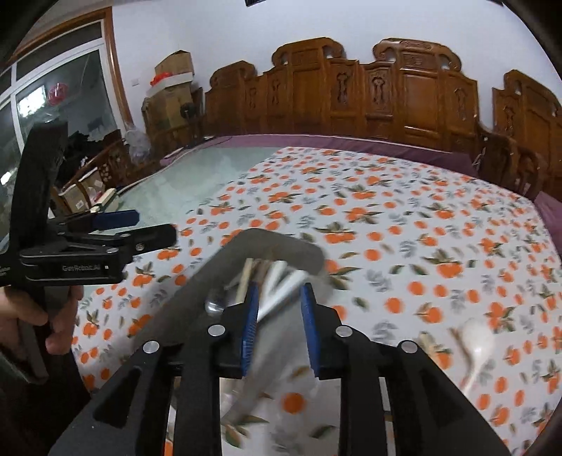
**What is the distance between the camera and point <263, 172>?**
21.8 in

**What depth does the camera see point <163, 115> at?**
60.3 in

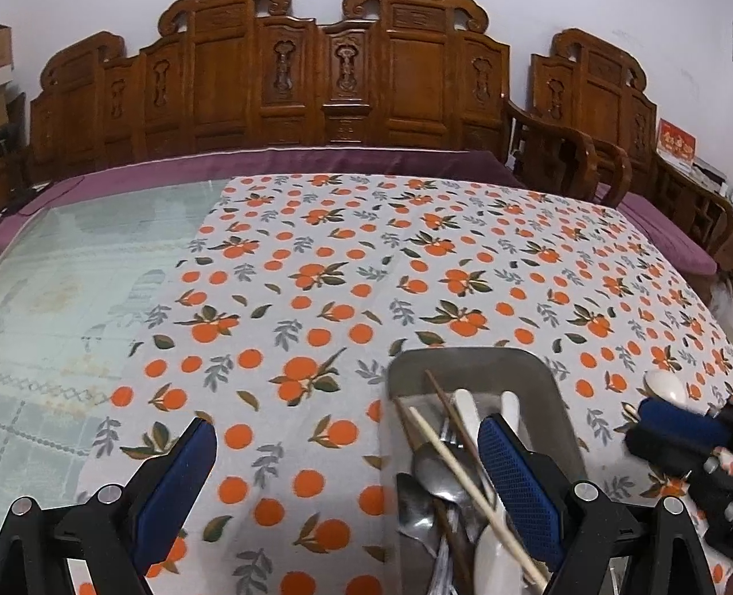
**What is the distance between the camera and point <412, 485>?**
7.6 in

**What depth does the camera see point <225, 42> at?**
37.9 in

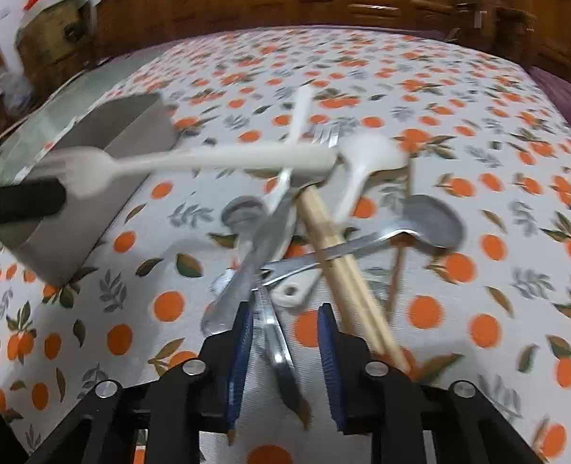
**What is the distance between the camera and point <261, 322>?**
5.9 in

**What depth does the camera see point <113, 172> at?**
4.7 in

